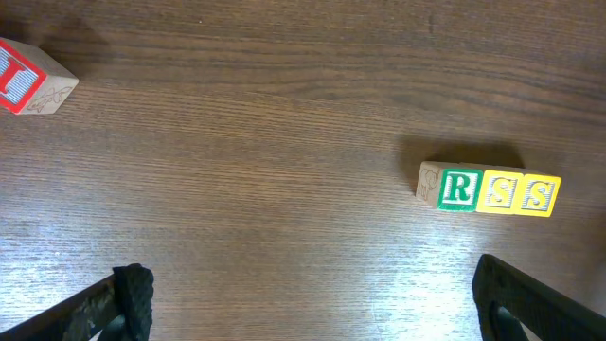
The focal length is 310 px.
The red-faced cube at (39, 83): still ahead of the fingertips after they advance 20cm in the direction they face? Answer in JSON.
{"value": false}
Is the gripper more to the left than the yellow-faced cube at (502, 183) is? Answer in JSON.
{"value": true}
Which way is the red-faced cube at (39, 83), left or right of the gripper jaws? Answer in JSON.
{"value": "left"}
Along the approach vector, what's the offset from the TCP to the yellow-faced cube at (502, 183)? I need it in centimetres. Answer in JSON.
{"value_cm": 11.7}
